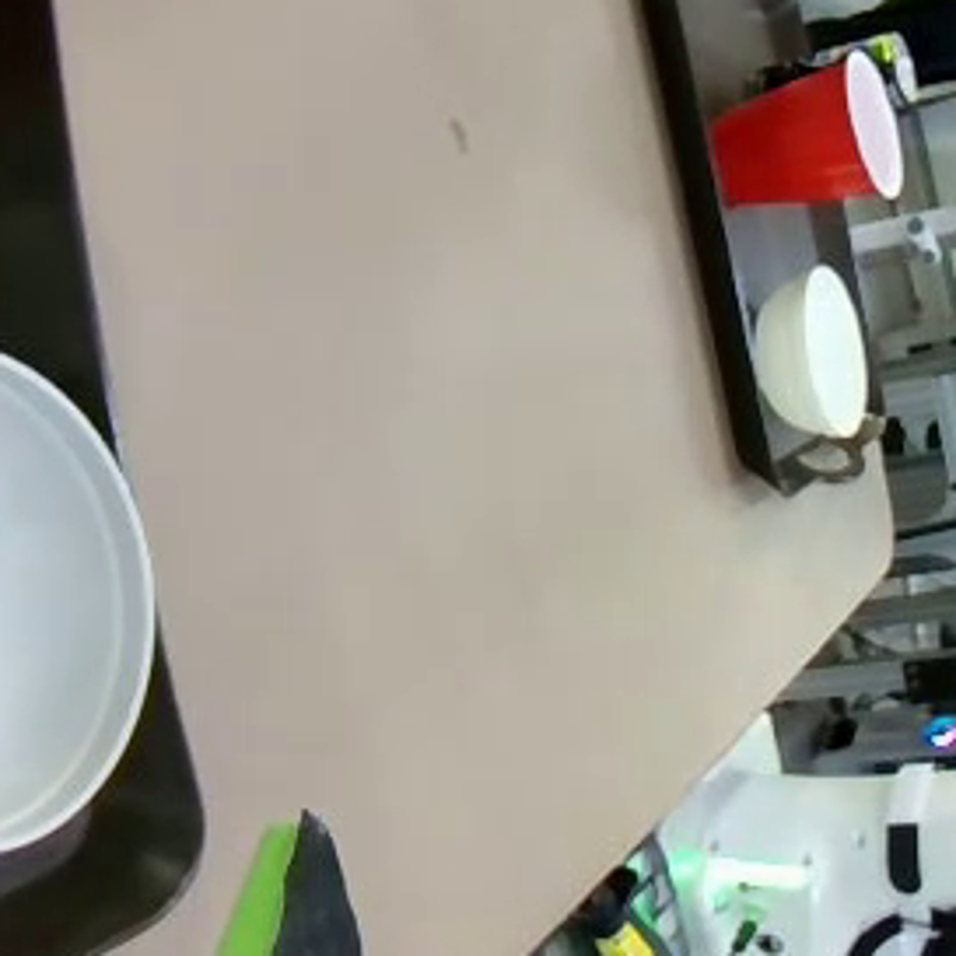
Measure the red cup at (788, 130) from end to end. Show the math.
Real size ~ 12.5 cm
Edges: (711, 135), (893, 124)
Size in the image = sqrt((893 - 711)**2 + (135 - 124)**2) = 182 px
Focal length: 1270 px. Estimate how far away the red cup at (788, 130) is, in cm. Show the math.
Distance = focal length * real size / size in the image = 1270 * 12.5 / 182 = 87.2 cm
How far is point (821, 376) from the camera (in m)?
0.85
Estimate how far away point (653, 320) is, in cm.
75.2
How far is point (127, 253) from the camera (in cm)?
39.6
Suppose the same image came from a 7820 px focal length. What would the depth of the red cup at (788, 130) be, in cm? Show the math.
Distance = focal length * real size / size in the image = 7820 * 12.5 / 182 = 537.1 cm
